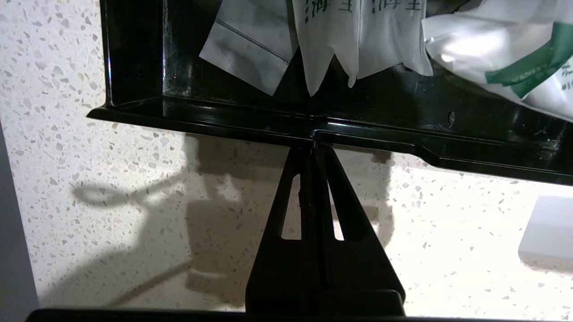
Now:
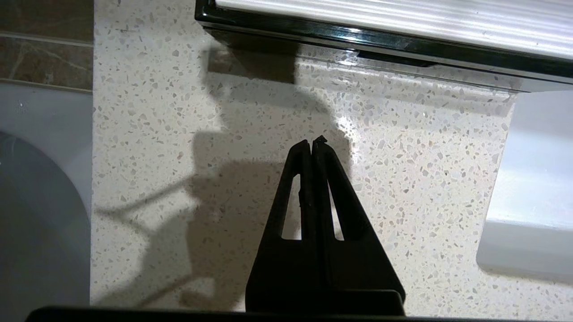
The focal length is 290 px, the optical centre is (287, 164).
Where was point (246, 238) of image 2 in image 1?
[214, 228]
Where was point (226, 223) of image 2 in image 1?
[187, 209]
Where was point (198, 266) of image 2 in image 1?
[158, 262]
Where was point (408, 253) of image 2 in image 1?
[425, 243]
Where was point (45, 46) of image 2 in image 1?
out of view
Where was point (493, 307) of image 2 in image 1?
[534, 307]
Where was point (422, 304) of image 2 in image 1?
[440, 304]
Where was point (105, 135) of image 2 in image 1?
[13, 98]
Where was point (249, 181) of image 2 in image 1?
[211, 155]
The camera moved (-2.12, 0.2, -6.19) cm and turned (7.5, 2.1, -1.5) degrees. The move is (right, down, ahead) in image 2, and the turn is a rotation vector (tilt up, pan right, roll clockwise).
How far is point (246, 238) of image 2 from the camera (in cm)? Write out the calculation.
Same point in image 1: (214, 228)
Lens distortion: small
With the camera's turn undone = (214, 228) rotated by (-7.5, -2.1, 1.5) degrees = (197, 268)
Shift in x = 197 - 246 = -49 px
Pixels from centre = 197 - 287 = -90 px
Depth = (focal length · move right - pixels from centre · move ahead) / shift = (290 · (-2.12) - (-90) · (-6.19)) / (-49) = (-614.8 - 557.1) / (-49) = -1171.9 / (-49) = 23.9 cm
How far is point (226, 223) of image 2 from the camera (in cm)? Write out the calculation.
Same point in image 1: (187, 209)
Lens distortion: small
With the camera's turn undone = (187, 209) rotated by (-7.5, -2.1, 1.5) degrees = (170, 247)
Shift in x = 170 - 226 = -56 px
Pixels from centre = 170 - 287 = -117 px
Depth = (focal length · move right - pixels from centre · move ahead) / shift = (290 · (-2.12) - (-117) · (-6.19)) / (-56) = (-614.8 - 724.23) / (-56) = -1339.03 / (-56) = 23.9 cm
